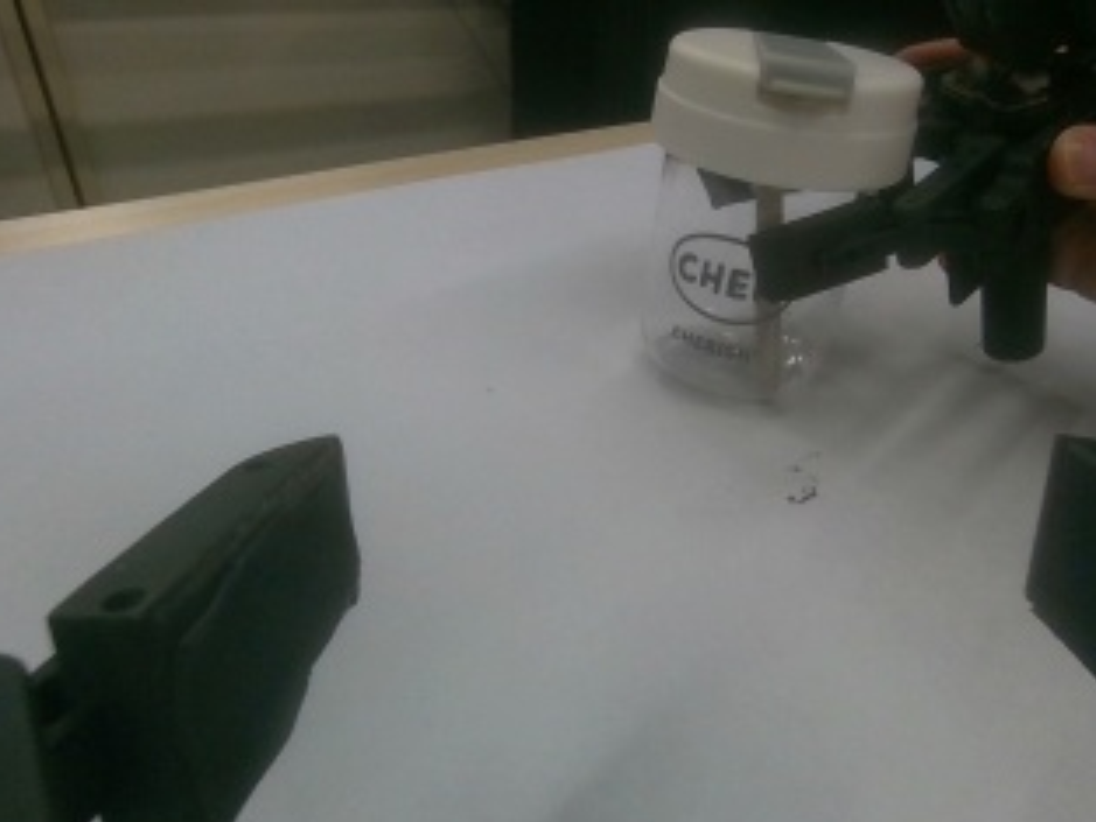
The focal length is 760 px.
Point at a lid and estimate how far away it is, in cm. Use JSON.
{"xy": [786, 113], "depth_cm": 21.0}
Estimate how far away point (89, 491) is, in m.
0.217
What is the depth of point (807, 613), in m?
0.205
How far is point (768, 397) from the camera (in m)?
0.280
